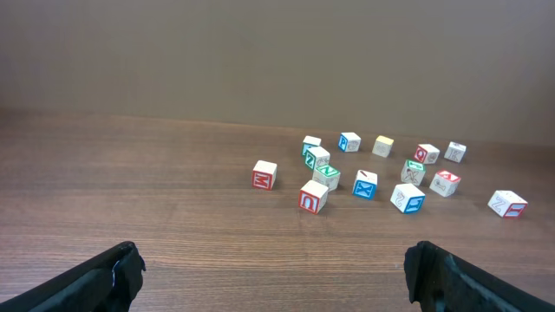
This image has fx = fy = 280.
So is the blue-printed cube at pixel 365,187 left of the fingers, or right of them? right
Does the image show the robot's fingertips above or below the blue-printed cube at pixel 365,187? below
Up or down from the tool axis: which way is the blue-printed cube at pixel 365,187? down
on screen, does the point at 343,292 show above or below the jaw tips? below
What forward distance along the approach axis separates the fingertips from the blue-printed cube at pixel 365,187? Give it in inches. 11.3
